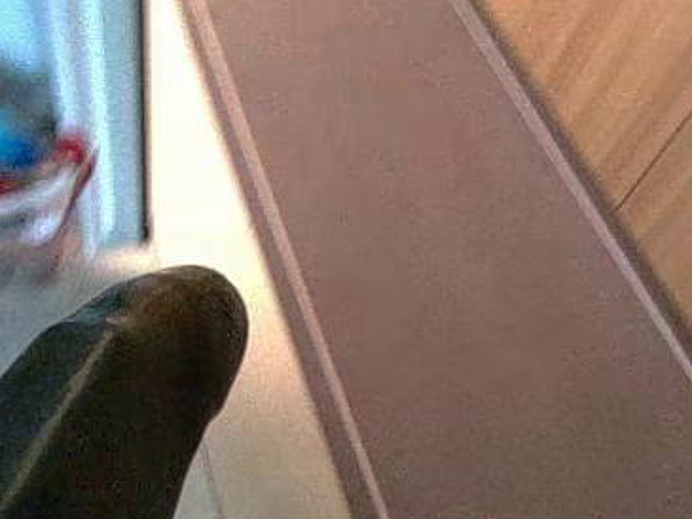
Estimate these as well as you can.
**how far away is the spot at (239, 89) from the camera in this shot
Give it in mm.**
I'd estimate 1064 mm.

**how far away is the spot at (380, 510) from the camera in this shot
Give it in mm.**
I'd estimate 797 mm.

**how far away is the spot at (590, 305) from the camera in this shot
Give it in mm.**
I'd estimate 950 mm.

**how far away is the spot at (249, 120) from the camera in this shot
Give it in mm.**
I'd estimate 1042 mm.

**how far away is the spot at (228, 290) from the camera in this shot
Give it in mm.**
I'd estimate 104 mm.

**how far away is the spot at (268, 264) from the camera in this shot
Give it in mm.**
I'd estimate 944 mm.

